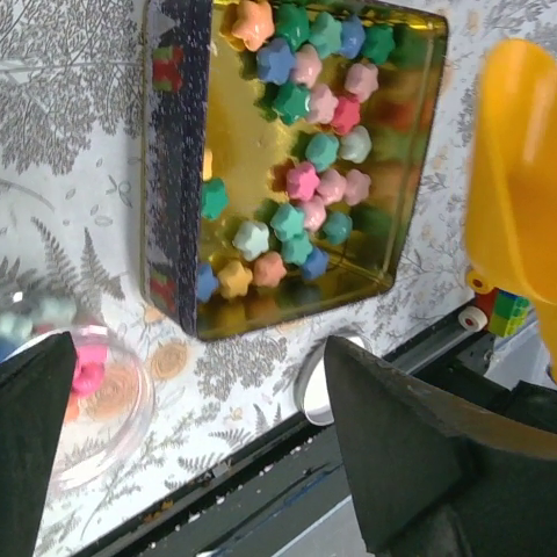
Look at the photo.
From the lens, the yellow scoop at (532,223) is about 235 millimetres away.
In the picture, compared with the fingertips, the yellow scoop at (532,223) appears higher.
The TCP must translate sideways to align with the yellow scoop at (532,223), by 158 millimetres right.
